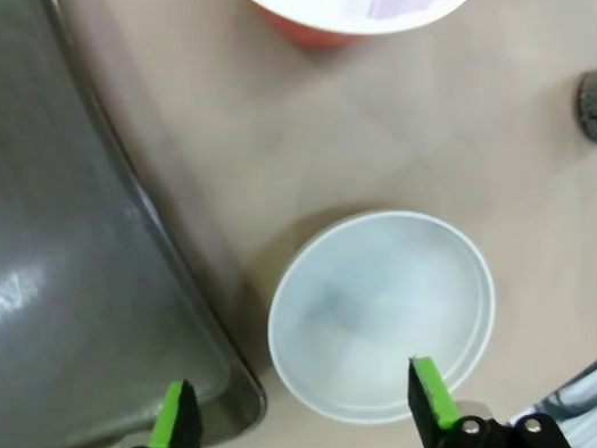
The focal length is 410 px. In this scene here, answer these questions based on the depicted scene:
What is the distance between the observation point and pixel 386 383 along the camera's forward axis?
0.258 m

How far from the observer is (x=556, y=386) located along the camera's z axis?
1.023 feet

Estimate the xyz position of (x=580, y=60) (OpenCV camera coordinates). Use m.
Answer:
(0.218, -0.124, 0.247)

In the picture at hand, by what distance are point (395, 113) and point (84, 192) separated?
0.181 metres

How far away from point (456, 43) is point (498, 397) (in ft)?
0.901

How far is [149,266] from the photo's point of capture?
0.220m

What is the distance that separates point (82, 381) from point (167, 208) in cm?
12.9

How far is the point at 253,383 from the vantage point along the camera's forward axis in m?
0.242

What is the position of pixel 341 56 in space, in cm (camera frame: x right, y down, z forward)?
(2.5, -9.3, 21.7)

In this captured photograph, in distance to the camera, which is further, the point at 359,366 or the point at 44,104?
the point at 359,366

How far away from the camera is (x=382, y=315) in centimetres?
25.5

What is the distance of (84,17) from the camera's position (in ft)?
0.607

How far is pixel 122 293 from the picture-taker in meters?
0.220

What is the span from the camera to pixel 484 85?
0.236 metres

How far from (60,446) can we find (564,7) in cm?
49.5

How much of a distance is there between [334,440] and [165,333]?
0.149 metres

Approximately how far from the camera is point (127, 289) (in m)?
0.221

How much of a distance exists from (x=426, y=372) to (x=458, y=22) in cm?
21.0

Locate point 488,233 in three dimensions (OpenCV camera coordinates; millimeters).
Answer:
(128, 6, 259)

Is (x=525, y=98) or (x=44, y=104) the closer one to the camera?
(x=44, y=104)
